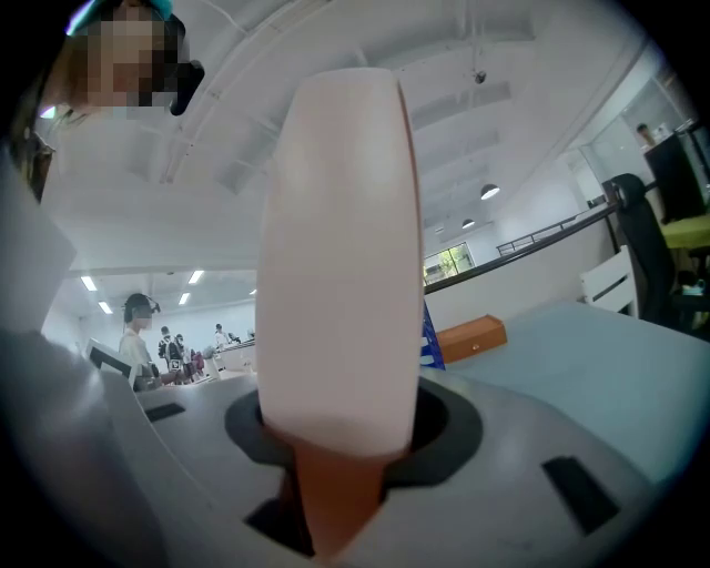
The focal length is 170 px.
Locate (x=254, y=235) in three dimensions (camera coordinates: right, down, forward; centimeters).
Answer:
(-193.7, -84.3, 285.5)

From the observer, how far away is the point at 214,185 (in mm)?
2131

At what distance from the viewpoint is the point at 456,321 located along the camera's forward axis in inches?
26.72

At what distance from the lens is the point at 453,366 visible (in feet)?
1.57

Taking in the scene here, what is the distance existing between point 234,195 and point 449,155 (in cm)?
464.6

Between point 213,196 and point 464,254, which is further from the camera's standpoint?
point 464,254

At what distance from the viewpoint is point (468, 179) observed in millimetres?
3738

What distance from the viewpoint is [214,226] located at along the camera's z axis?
2155 mm

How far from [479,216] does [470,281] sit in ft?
18.39

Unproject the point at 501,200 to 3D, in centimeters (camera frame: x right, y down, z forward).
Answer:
(452.2, -247.4, 392.0)

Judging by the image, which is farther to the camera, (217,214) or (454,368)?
(217,214)

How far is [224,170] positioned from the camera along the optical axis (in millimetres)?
2019

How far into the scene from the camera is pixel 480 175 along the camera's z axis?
359.6cm

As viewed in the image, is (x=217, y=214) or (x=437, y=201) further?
(x=437, y=201)

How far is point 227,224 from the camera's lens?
7.796 ft

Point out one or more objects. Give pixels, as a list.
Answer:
- folder (338, 256)

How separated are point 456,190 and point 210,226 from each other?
5.93 m

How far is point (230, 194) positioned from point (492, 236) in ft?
22.60
